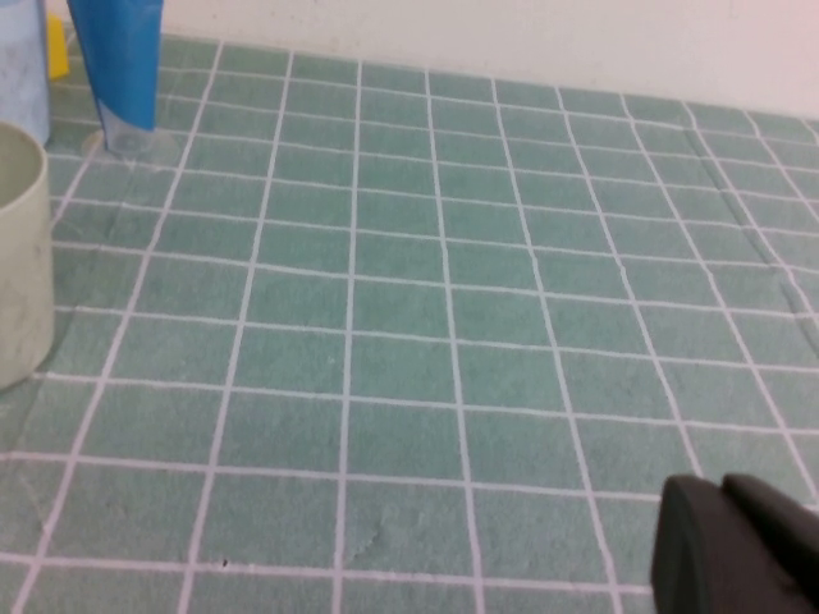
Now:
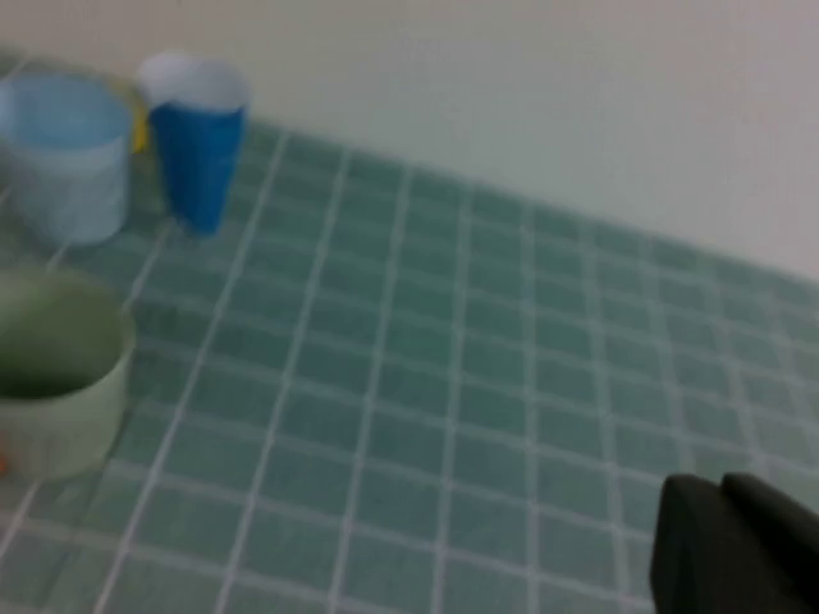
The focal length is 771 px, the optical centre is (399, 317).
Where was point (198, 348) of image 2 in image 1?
[148, 244]
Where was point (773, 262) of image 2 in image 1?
[761, 103]
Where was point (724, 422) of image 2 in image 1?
[745, 249]
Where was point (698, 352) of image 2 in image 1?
[701, 190]
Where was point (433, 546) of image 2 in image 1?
[448, 400]
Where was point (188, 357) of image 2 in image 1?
[138, 254]
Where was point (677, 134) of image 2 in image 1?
out of view
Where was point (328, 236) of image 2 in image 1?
[279, 129]
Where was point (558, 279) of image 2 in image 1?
[537, 142]
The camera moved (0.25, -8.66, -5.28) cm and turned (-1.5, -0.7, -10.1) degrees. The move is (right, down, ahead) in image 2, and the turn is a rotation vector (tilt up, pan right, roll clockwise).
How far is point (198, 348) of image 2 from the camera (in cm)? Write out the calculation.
In image 1: (148, 244)
Lens distortion: small
Without the rotation = (148, 244) rotated by (1.5, 0.7, 10.1) degrees = (176, 182)
Disparity in y = 182 - 348 = -166 px
Pixels from centre = 182 - 317 = -135 px
Depth = (focal length * move down - pixels from centre * move ahead) / disparity = (771 * (-8.66) - (-135) * (-5.28)) / (-166) = (-6676.86 - 712.8) / (-166) = -7389.66 / (-166) = 44.5 cm
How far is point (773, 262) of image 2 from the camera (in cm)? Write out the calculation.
In image 1: (761, 103)
Lens distortion: small
Without the rotation = (761, 103) rotated by (1.5, 0.7, 10.1) degrees = (809, 149)
Disparity in y = 149 - 262 = -113 px
Pixels from centre = 149 - 317 = -168 px
Depth = (focal length * move down - pixels from centre * move ahead) / disparity = (771 * (-8.66) - (-168) * (-5.28)) / (-113) = (-6676.86 - 887.04) / (-113) = -7563.9 / (-113) = 66.9 cm
